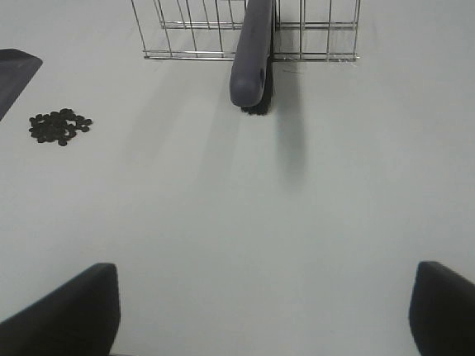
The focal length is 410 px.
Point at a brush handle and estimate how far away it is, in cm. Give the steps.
Position in the image: (249, 70)
Edge pixels: (237, 49), (267, 56)
Span in pixels = √((267 − 237)² + (56 − 49)²) = 31 px
True span ≈ 2.7 cm
Depth = focal length × true span ÷ span in pixels = 410 × 2.7 ÷ 31 = 35.7 cm
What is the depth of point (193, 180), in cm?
44.7
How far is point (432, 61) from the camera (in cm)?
56.0
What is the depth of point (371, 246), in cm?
38.8
